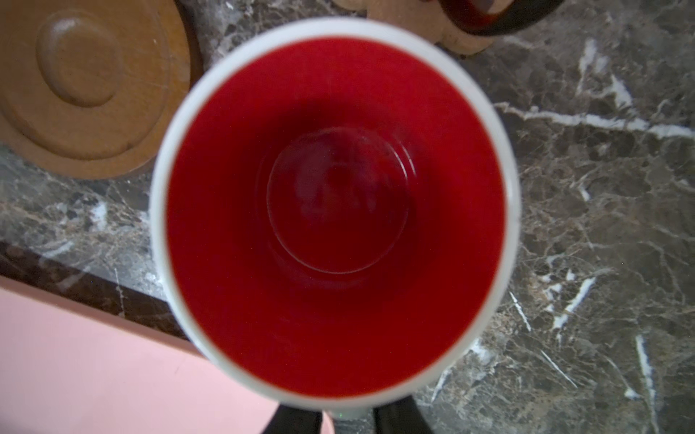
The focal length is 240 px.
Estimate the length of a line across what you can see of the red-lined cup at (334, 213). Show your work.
Physical size ≈ 8.2 cm
Endpoints: (151, 220), (520, 207)
Apparent size = √((520 - 151)² + (220 - 207)²) = 369 px
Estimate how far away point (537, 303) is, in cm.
15.7
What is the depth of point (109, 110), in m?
0.122
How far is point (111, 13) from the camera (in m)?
0.116
